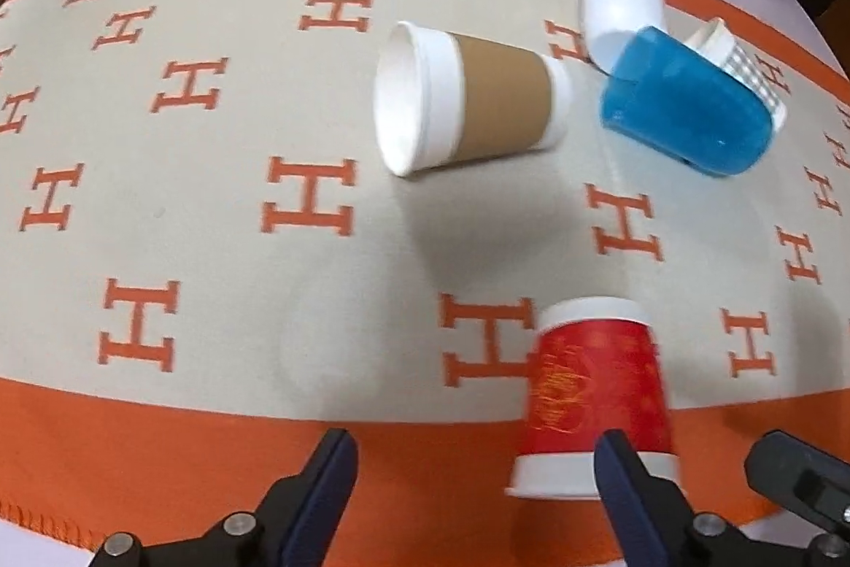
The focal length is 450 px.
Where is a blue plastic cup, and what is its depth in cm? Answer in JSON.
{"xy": [690, 110], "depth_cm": 22.9}
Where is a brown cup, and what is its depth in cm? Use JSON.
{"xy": [467, 98], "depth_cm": 18.0}
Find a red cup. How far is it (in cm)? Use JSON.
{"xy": [591, 399], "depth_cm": 15.7}
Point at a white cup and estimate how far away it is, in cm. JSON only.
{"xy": [624, 12], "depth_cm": 24.8}
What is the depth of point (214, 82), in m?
0.214
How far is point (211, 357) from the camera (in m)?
0.181
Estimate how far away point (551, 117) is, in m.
0.209
